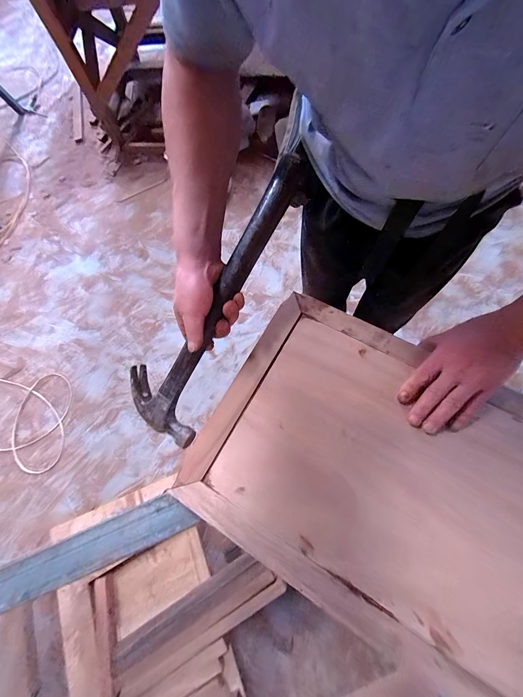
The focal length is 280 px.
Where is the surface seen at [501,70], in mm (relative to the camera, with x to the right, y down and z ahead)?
(149, -173, 173)

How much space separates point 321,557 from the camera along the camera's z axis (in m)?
0.332

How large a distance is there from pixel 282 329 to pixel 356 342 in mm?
112

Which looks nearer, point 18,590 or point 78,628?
point 18,590

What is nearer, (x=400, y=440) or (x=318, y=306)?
(x=400, y=440)

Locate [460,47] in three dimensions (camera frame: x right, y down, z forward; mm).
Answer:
(117, -178, 164)

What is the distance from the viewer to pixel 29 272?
1378 mm

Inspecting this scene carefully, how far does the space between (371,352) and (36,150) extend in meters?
2.228

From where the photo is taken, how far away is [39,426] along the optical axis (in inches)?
45.47

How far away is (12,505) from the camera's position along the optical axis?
1.083 metres

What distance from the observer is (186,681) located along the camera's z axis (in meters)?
0.699

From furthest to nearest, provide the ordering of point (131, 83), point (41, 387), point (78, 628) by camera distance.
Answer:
point (131, 83) > point (41, 387) > point (78, 628)

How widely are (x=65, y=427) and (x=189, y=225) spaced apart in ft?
3.857

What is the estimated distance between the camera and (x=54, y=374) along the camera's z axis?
1.223 meters

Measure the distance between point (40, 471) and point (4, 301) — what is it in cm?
82.7

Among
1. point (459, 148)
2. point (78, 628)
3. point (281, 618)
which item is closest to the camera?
point (459, 148)

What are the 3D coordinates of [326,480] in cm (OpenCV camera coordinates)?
(8.5, 17.1, 36.1)

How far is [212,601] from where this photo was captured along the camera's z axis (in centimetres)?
76.1

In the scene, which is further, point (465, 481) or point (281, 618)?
point (281, 618)

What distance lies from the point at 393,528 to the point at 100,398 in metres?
1.194

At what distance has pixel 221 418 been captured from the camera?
39.6 centimetres

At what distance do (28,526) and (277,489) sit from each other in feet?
4.019

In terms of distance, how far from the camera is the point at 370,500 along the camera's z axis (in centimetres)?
34.8
